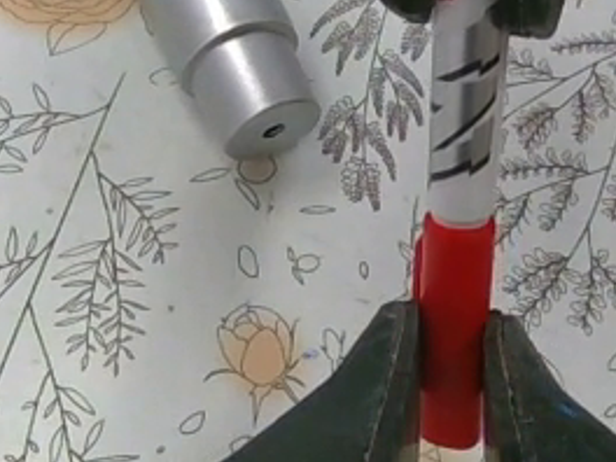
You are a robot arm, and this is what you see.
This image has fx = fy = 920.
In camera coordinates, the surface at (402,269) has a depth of 224 millimetres.
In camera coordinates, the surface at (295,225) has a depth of 226 millimetres.
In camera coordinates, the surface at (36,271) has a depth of 214 millimetres.
